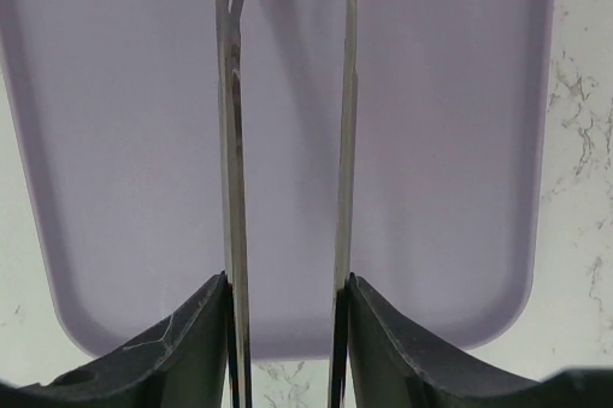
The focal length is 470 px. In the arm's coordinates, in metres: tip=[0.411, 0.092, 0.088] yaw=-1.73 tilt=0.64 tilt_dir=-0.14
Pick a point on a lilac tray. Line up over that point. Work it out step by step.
Lilac tray: pixel (113, 111)
Where the gripper would land: (289, 230)
Error right in the picture ≈ -0.077 m
Error up in the picture ≈ 0.055 m
Picture right, in the arm's axes = (cos(yaw), sin(yaw)) = (cos(-1.73), sin(-1.73)) = (-0.159, -0.987)
Picture up, in the arm's axes = (-sin(yaw), cos(yaw)) = (0.987, -0.159)
Move = error right × picture right + error up × picture up = -0.077 × (-0.159, -0.987) + 0.055 × (0.987, -0.159) = (0.067, 0.067) m
New position = tip + move = (0.411, 0.092) + (0.067, 0.067) = (0.478, 0.159) m
Distance to move = √(0.067² + 0.067²) = 0.095 m
Lined up before the move (within 0.02 m)? 0.095 ≥ 0.02, so no
